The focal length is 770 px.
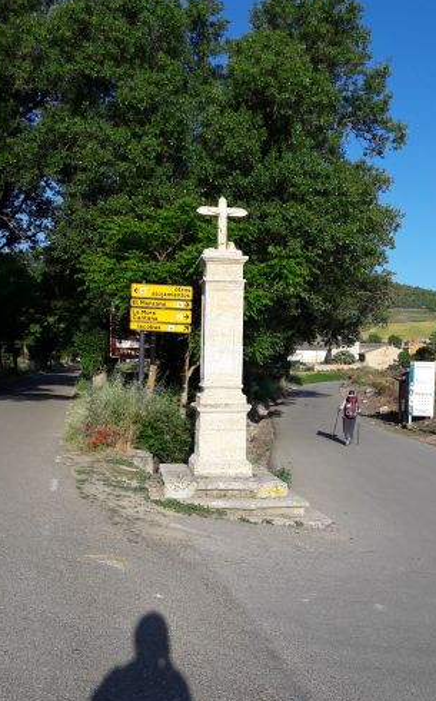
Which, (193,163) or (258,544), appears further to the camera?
(193,163)

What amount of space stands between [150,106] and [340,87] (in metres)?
8.25

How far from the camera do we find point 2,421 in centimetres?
2124

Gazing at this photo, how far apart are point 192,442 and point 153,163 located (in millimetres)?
11291

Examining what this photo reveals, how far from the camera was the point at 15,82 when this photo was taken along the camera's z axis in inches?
1114

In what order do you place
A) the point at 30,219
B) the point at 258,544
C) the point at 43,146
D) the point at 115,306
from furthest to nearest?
the point at 30,219
the point at 43,146
the point at 115,306
the point at 258,544

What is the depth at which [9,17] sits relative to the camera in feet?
95.4

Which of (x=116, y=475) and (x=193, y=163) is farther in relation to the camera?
(x=193, y=163)

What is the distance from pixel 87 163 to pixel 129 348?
18.6 ft

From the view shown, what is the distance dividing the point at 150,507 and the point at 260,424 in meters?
16.7

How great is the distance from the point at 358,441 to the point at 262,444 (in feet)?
9.40

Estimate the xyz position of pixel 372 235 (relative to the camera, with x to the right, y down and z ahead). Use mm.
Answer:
(4799, -3575, 23842)

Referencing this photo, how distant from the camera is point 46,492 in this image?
1016 cm

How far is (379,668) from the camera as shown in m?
4.74

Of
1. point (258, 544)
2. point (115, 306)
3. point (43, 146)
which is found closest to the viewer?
point (258, 544)

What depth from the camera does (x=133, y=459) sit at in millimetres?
13119

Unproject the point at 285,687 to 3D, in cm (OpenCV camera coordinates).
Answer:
(38, 192, 435)

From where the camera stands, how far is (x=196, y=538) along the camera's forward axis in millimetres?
8053

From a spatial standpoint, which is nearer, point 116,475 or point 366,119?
point 116,475

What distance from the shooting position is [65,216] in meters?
25.9

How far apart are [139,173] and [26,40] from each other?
865 centimetres

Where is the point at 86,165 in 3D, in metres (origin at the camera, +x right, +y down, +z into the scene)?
(-3.99, -5.61, 23.53)

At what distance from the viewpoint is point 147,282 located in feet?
59.1
